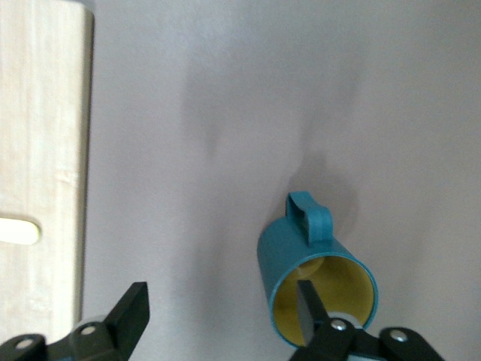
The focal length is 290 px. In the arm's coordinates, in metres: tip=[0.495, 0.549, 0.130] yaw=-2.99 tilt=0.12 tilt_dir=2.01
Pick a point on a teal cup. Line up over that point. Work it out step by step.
Teal cup: pixel (301, 253)
Where the gripper would land: (225, 214)
Gap right in the image ~ 0.054 m
Gap up in the image ~ 0.000 m
Image right, in the arm's axes = (cos(yaw), sin(yaw)) = (cos(-2.99), sin(-2.99)) = (-0.989, -0.151)
Image up, in the arm's axes = (-sin(yaw), cos(yaw)) = (0.151, -0.989)
Move = gap right * image right + gap up * image up = 0.054 * (-0.989, -0.151) + 0.000 * (0.151, -0.989) = (-0.053, -0.008) m
New position = tip + move = (0.495, 0.549) + (-0.053, -0.008) = (0.442, 0.541) m
Distance to move = sqrt((-0.053)**2 + (-0.008)**2) = 0.054 m
Lined up before the move (within 0.02 m)? 0.054 >= 0.02, so no
